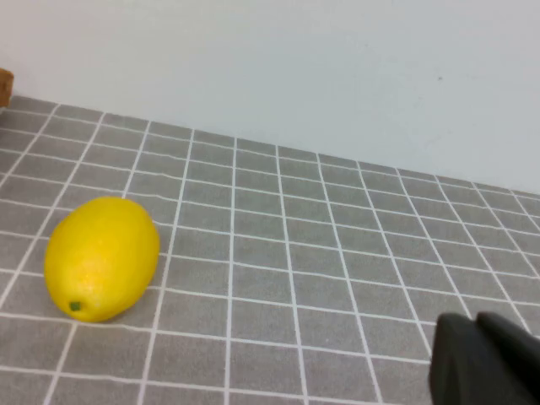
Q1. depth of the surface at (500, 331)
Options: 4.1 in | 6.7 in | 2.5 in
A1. 4.1 in

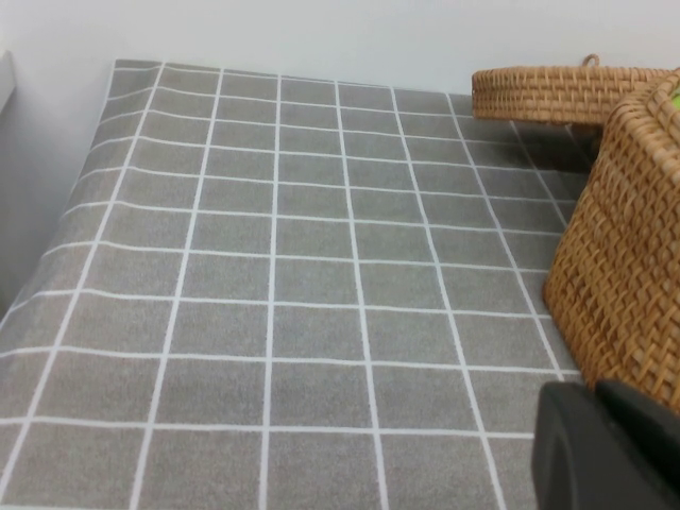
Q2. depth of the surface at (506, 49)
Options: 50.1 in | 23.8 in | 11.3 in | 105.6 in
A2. 23.8 in

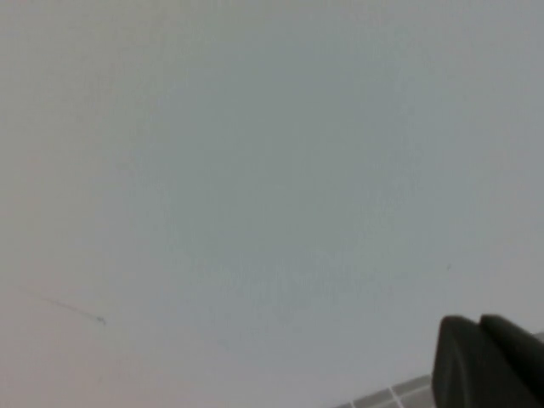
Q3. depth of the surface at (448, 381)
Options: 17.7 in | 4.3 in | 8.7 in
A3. 4.3 in

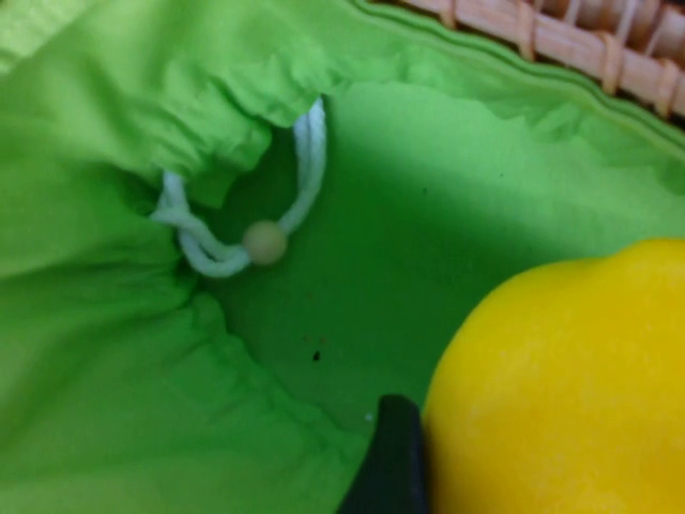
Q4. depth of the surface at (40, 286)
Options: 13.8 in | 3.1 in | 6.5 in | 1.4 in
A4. 6.5 in

